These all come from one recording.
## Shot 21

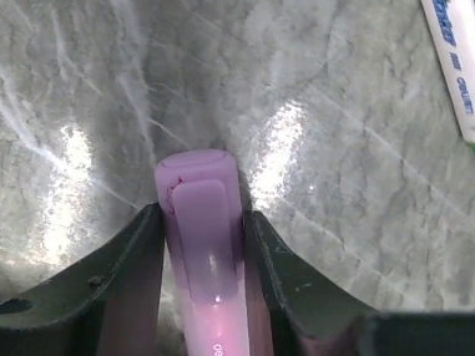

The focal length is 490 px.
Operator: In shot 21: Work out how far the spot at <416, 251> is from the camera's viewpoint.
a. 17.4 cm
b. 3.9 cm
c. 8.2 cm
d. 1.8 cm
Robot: a
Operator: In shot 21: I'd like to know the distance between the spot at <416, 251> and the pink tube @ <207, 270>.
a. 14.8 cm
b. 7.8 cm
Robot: b
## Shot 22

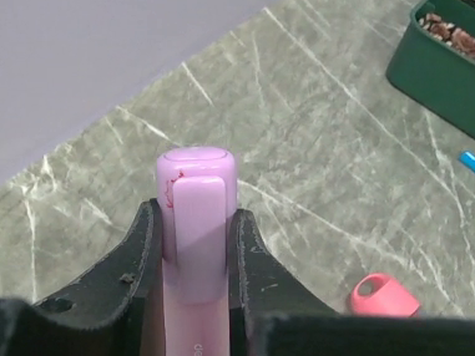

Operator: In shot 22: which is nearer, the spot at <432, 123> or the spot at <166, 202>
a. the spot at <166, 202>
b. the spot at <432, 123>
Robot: a
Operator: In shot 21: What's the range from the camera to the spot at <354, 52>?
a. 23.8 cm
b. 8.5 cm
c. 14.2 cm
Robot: c
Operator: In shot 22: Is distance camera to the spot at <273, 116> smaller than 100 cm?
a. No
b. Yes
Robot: b
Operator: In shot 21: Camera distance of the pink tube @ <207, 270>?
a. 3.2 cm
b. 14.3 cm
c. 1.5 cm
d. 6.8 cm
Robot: b
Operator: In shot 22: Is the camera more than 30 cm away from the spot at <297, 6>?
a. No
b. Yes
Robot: b
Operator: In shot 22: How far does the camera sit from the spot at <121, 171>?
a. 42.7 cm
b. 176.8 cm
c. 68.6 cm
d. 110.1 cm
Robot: a
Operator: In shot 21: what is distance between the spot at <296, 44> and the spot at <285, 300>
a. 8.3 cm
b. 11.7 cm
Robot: a
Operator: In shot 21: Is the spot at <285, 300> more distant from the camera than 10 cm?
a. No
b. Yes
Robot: a
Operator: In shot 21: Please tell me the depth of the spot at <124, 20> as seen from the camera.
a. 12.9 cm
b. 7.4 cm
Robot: a
